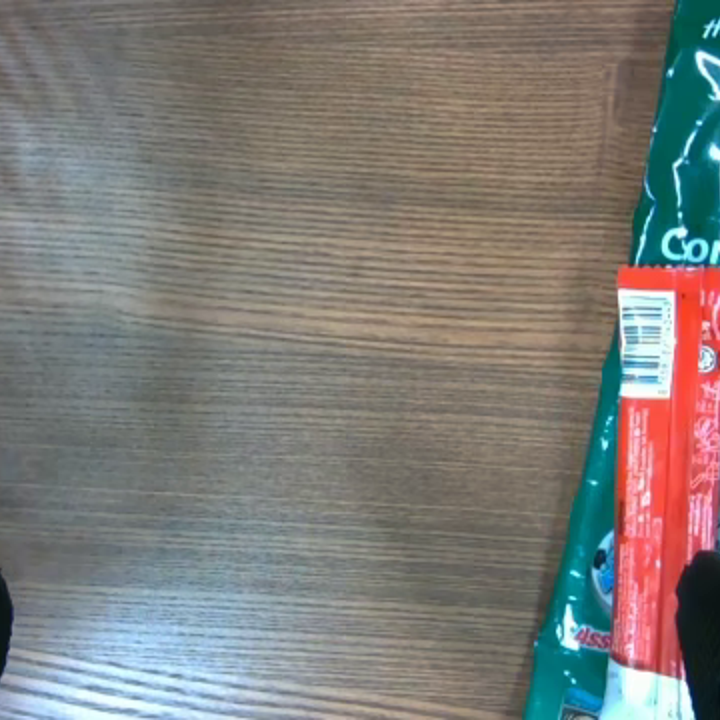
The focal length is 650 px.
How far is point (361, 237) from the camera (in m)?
0.216
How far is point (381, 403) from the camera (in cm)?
21.9
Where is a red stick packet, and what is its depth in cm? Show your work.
Location: (677, 301)
Edge pixels: (617, 492), (718, 495)
Span in pixels = √((718 − 617)² + (495 − 492)²) = 101 px
Physical span ≈ 2.8 cm
Depth = focal length × physical span / span in pixels = 650 × 2.8 / 101 = 18.0 cm
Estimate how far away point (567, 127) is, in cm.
20.8
